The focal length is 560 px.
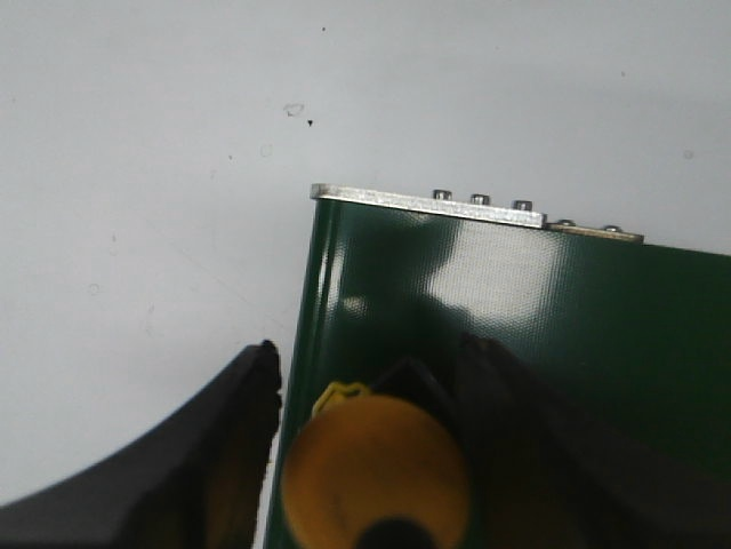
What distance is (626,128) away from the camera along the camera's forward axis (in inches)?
10.15

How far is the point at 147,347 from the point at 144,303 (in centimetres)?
2.1

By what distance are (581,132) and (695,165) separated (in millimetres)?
52

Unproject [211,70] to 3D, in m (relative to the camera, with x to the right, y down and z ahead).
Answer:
(-0.074, -0.086, 0.271)

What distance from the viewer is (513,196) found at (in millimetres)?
260

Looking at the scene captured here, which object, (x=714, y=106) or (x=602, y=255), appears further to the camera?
(x=714, y=106)

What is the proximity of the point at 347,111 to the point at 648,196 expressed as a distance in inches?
5.63

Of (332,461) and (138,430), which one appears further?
(138,430)

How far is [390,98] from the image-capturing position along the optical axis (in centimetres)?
26.5

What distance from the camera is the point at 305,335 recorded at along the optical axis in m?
0.196

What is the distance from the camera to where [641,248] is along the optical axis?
18.8 cm

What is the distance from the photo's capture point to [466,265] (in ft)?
0.628

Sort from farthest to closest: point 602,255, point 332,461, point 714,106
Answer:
1. point 714,106
2. point 602,255
3. point 332,461

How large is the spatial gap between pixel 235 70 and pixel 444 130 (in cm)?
10.4

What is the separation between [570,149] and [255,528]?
216mm

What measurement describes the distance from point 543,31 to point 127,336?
0.242 m

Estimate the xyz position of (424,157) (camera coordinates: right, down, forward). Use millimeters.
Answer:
(27, -43, 263)

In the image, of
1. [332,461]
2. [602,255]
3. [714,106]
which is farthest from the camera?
[714,106]

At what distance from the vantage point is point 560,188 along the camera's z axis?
25.8 cm

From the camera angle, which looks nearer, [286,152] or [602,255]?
[602,255]

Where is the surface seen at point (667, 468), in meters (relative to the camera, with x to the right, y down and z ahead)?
(0.038, 0.028, 0.072)

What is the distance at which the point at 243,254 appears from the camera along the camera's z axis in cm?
26.6

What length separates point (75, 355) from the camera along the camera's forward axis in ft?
0.880
